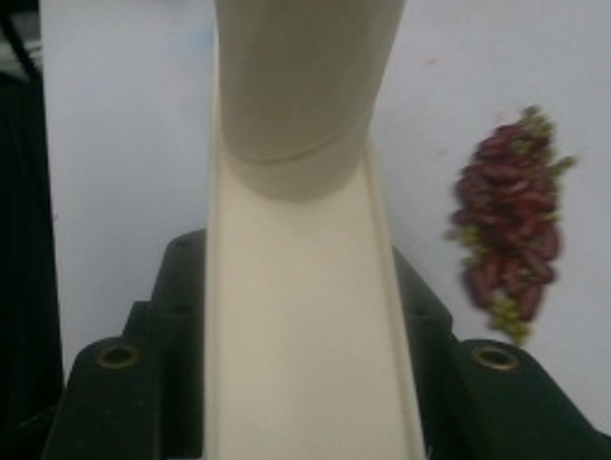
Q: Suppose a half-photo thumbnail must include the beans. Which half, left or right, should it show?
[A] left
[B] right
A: B
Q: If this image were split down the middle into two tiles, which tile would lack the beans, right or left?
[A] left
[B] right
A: A
